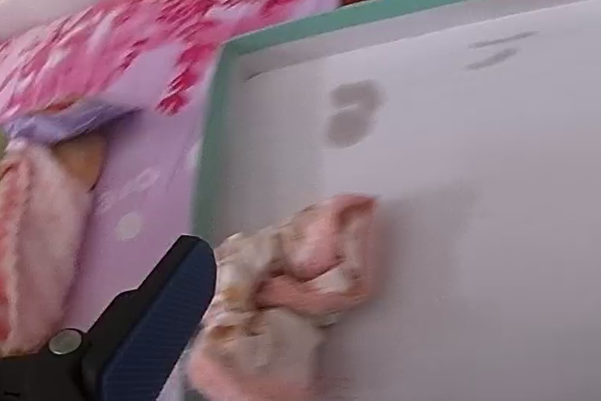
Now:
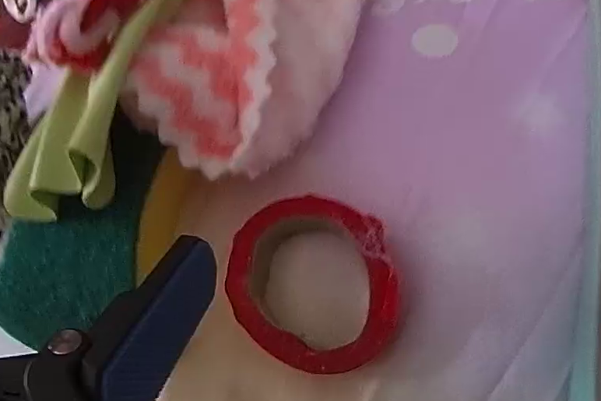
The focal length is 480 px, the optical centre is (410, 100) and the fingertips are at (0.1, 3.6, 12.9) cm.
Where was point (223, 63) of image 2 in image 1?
out of view
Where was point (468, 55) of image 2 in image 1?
[147, 232]
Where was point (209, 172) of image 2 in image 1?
[4, 351]
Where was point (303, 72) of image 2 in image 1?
[42, 276]
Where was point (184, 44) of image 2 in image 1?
out of view
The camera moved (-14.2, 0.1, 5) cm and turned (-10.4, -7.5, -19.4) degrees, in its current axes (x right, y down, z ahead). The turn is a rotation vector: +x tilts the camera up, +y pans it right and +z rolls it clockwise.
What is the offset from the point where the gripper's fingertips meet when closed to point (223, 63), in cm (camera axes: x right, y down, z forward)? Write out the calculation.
In image 1: out of view, so can't triangulate
Depth by eye: about 14.8 cm
Right of the camera: about -6.1 cm
Down from the camera: about -1.2 cm
From the fingertips = (right, down, depth) - fingertips = (-6.1, -1.2, 14.8) - (0.1, 3.6, 12.9) = (-6.2, -4.8, 1.9) cm
Between the fingers? no
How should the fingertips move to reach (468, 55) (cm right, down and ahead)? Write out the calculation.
In image 1: (147, 232)
Lens distortion: too large to triangulate
Depth by eye: about 19.4 cm
Right of the camera = (x - centre x) * depth / focal length = (468 - 410) * 19.4 / 480 = 2.3 cm
Down from the camera = (y - centre y) * depth / focal length = (55 - 100) * 19.4 / 480 = -1.8 cm
From the fingertips = (right, down, depth) - fingertips = (2.3, -1.8, 19.4) - (0.1, 3.6, 12.9) = (2.2, -5.4, 6.5) cm
Between the fingers? no
